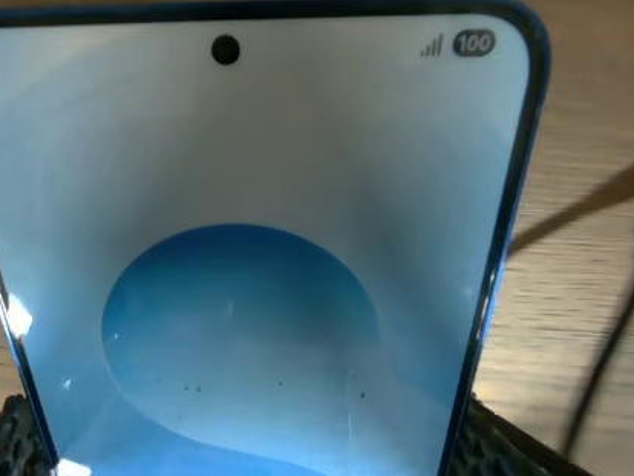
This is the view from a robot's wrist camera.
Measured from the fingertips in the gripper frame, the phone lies 0.1 centimetres to the left, 3.6 centimetres up and 0.7 centimetres back.
